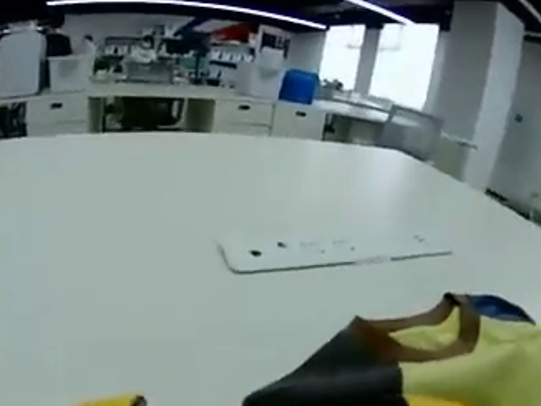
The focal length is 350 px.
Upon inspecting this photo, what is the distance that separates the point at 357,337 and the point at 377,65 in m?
6.510

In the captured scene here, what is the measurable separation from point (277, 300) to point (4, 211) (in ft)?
1.155

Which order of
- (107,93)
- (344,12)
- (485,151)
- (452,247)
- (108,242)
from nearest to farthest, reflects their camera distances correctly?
(108,242) < (452,247) < (107,93) < (485,151) < (344,12)

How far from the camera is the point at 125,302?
0.239 metres

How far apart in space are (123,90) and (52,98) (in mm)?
511

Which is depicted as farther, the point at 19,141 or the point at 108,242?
the point at 19,141

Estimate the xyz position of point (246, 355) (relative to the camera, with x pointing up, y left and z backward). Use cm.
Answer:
(-9.8, 1.6, -21.0)

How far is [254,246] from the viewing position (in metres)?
0.352

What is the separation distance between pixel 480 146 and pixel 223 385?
4503mm

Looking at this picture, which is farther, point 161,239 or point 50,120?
point 50,120

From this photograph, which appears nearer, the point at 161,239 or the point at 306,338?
the point at 306,338

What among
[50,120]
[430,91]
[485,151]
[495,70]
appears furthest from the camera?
[430,91]

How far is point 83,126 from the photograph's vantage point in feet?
6.032

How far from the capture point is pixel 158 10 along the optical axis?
5695mm

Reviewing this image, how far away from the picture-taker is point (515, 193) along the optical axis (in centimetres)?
408.7

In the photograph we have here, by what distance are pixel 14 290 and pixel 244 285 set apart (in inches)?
7.78

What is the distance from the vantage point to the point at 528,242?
0.532 m

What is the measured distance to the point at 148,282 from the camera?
26.9cm

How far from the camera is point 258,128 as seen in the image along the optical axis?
2.311 meters

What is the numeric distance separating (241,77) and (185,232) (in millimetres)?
2311

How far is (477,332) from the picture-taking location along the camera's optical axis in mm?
245

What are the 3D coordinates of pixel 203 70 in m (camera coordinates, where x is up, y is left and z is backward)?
(2.241, 1.095, -5.487)

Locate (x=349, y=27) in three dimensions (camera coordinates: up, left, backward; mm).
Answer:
(3531, -1535, -6207)
